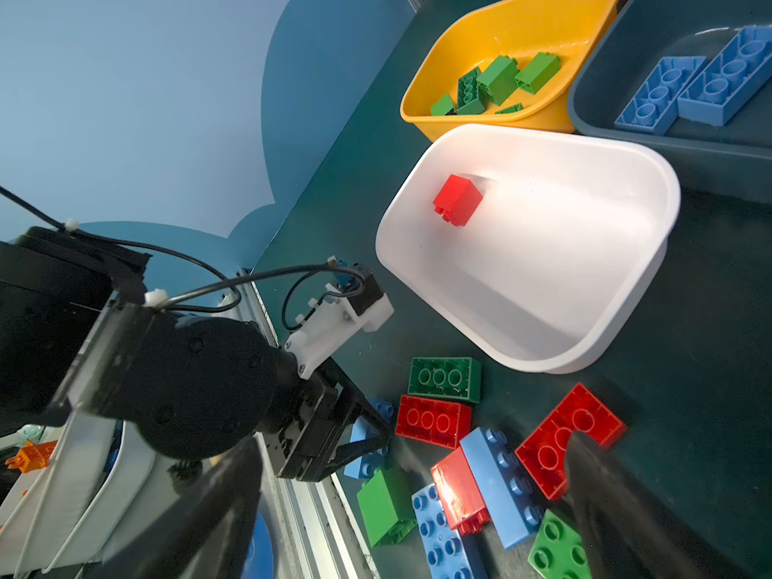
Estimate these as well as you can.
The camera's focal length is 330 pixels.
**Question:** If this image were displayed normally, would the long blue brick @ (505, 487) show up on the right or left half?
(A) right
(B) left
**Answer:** (A) right

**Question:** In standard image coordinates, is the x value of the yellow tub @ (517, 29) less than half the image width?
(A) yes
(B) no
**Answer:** (B) no

